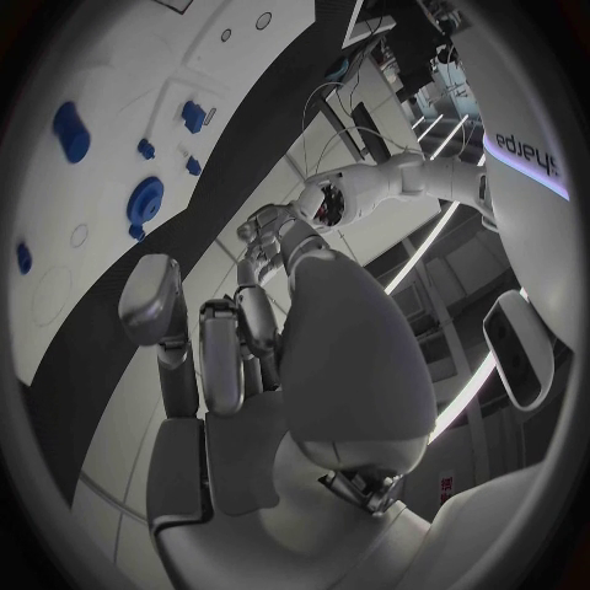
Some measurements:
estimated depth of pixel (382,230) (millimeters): 1477
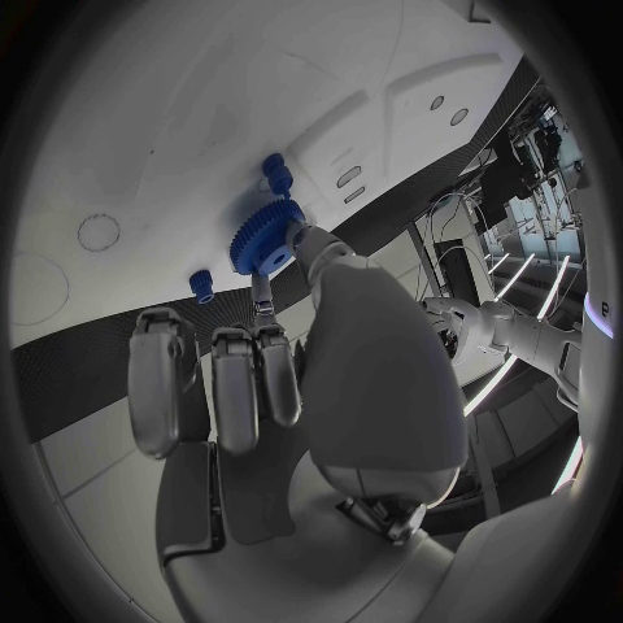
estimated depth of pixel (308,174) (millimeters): 112
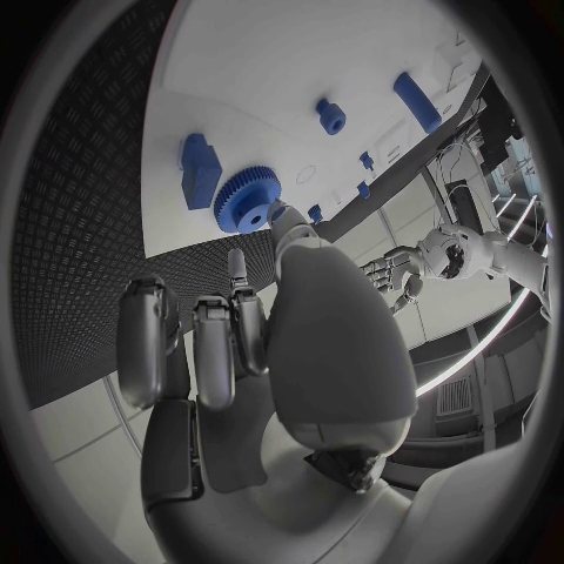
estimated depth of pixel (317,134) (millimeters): 109
